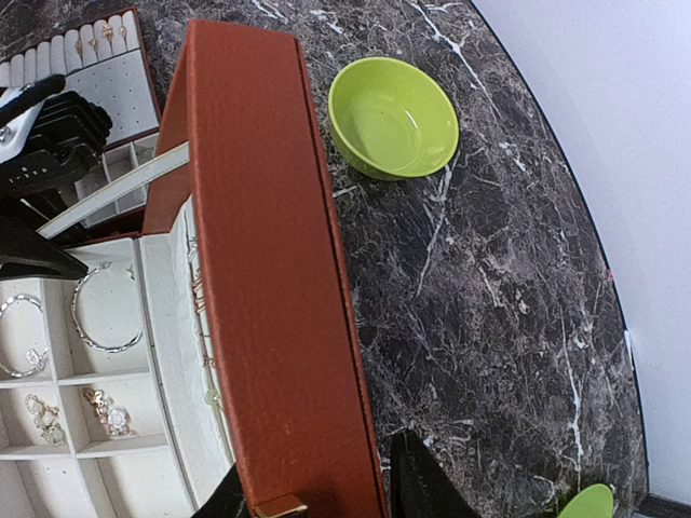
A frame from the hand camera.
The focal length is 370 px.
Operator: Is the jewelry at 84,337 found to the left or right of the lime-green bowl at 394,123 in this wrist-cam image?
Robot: Left
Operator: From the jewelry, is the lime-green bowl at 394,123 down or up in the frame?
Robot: Up
